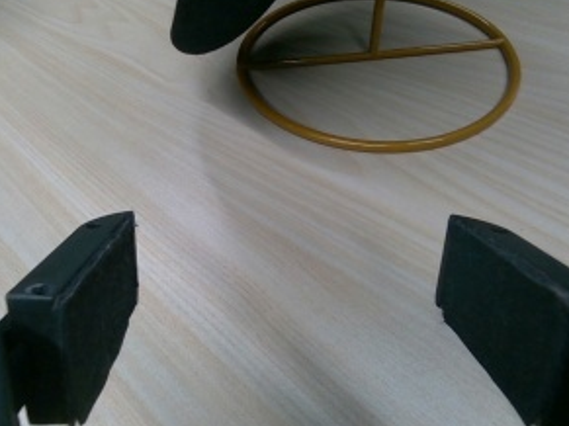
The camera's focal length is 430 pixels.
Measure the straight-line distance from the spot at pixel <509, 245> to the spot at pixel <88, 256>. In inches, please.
~3.1 in
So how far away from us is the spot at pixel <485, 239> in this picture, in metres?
~0.088 m
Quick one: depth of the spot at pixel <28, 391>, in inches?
~2.5 in
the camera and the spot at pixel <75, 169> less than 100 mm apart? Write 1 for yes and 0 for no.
0
